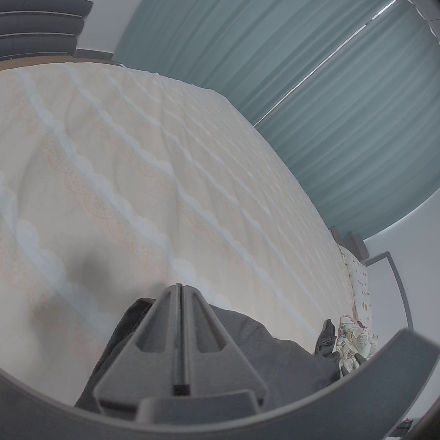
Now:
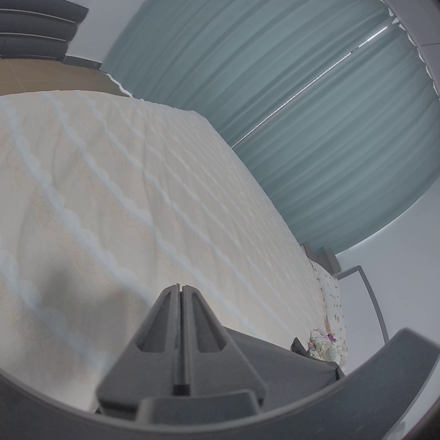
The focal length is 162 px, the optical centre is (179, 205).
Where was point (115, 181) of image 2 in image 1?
[132, 135]
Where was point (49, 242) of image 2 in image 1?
[56, 183]
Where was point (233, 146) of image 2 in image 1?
[254, 125]
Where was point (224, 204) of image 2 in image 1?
[249, 172]
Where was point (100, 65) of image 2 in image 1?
[112, 56]
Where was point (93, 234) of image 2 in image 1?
[106, 179]
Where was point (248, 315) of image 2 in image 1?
[281, 288]
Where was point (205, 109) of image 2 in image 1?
[223, 88]
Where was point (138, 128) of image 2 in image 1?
[155, 95]
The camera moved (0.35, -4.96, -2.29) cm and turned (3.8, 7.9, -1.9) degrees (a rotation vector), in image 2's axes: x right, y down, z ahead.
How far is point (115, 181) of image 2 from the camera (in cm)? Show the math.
In image 1: (132, 135)
Lens distortion: too large to triangulate
Depth by eye ≈ 22.3 cm
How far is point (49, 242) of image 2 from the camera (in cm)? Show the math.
In image 1: (56, 183)
Lens distortion: too large to triangulate
Depth by eye ≈ 12.5 cm
